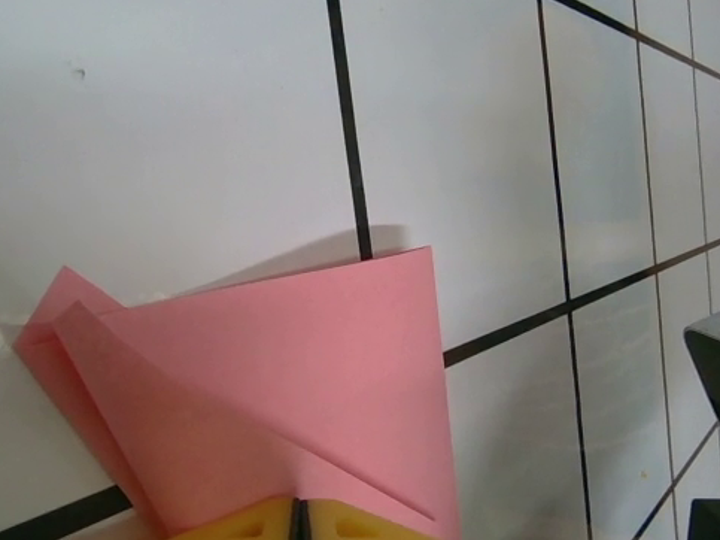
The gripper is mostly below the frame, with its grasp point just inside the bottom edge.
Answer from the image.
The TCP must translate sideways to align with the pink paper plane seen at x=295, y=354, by 0.001 m left.
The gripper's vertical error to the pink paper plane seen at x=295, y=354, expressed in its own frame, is 0.020 m up.
